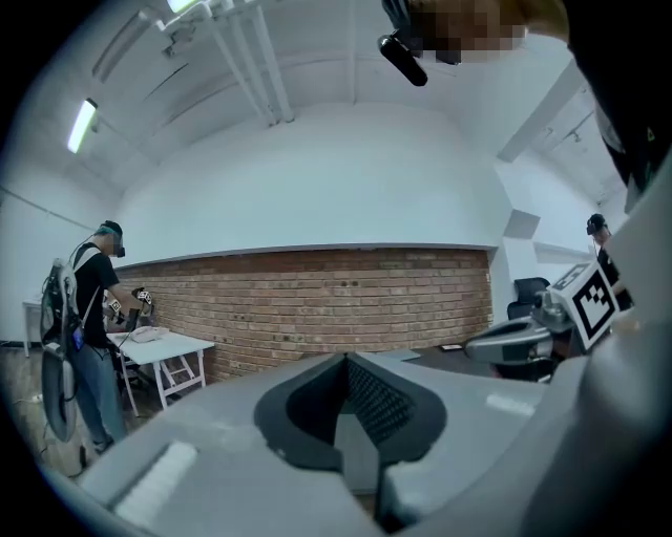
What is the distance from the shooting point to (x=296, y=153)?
1.05 metres

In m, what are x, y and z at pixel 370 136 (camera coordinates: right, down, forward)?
(0.255, -1.062, 1.033)

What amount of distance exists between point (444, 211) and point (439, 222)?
10.5cm

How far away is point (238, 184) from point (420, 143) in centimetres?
148.9

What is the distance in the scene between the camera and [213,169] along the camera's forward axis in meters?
1.10

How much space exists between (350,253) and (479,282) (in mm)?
957

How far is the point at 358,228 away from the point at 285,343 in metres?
0.85

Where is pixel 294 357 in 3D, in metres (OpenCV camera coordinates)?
(-0.275, 0.556, 0.908)

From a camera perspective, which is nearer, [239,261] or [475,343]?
[475,343]

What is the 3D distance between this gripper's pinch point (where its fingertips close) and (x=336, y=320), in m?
0.87

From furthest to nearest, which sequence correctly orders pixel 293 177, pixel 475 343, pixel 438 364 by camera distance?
pixel 293 177 → pixel 438 364 → pixel 475 343

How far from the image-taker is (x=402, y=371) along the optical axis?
7.6 centimetres

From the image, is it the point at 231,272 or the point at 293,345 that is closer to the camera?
the point at 293,345

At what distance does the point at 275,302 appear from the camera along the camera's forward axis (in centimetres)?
98.4

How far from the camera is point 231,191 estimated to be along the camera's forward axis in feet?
3.37

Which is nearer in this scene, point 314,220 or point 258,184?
point 314,220

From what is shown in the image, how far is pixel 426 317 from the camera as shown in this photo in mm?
903

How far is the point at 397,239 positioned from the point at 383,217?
0.16 m

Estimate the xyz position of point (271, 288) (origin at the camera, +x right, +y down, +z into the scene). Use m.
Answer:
(-0.443, 0.130, 1.003)

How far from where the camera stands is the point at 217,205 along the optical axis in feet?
3.33

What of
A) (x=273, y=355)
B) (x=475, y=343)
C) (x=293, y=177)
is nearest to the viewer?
(x=475, y=343)

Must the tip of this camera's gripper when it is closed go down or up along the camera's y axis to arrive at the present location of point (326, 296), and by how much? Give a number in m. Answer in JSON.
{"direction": "down", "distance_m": 0.114}

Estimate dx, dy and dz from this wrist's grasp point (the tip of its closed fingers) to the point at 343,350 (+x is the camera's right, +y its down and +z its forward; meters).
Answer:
(0.027, 0.443, 0.789)

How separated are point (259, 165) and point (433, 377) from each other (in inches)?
58.76

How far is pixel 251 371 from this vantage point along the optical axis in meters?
0.90

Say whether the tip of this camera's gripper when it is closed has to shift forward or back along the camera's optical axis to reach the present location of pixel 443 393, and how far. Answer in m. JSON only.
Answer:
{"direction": "back", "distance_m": 0.063}

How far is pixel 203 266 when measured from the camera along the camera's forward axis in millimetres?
1072
